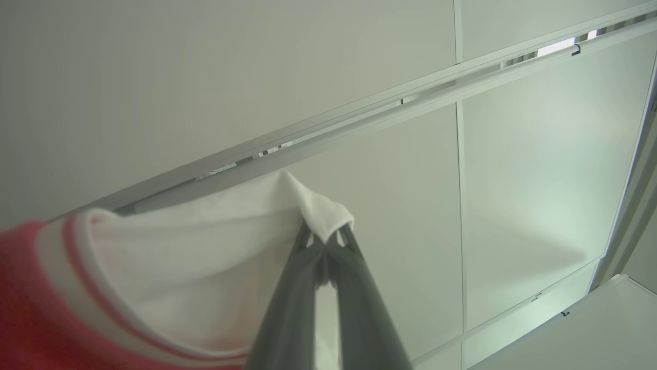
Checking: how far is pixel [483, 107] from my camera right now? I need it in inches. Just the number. 23.4
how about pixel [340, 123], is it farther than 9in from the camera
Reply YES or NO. YES
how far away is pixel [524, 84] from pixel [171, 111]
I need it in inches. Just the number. 30.4
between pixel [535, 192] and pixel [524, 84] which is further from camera pixel [535, 192]
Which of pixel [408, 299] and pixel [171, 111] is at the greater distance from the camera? pixel [408, 299]
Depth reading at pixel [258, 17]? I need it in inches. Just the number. 15.5
